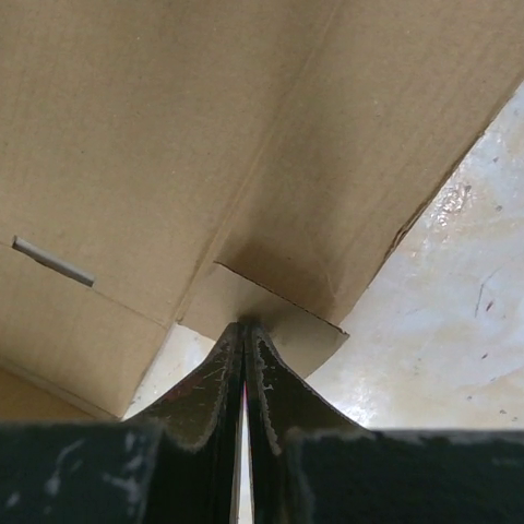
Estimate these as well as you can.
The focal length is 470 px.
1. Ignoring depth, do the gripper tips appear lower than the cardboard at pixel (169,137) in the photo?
Yes.
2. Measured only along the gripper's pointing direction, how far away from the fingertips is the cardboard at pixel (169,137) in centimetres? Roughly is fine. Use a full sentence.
The axial distance from the jaws to the cardboard at pixel (169,137) is 3 centimeters.
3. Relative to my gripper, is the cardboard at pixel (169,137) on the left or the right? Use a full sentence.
The lateral correction needed for the cardboard at pixel (169,137) is to the left.
